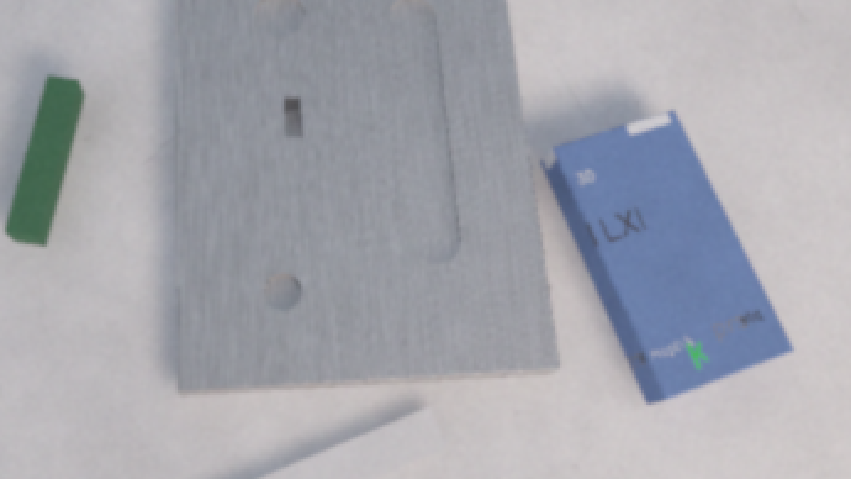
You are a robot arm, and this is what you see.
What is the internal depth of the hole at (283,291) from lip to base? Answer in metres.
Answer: 0.007
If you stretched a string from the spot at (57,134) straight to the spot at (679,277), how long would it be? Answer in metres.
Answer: 0.249
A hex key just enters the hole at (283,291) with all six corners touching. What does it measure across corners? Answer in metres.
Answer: 0.014
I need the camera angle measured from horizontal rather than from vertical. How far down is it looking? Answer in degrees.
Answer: 71
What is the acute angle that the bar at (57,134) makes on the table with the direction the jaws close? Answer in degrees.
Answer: 83
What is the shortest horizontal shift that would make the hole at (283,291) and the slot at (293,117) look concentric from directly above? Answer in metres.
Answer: 0.072
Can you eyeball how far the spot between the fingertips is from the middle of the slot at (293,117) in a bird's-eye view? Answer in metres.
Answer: 0.166
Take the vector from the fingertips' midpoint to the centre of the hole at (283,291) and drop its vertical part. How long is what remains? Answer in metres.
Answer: 0.095
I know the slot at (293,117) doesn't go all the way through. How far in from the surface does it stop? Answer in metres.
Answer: 0.012
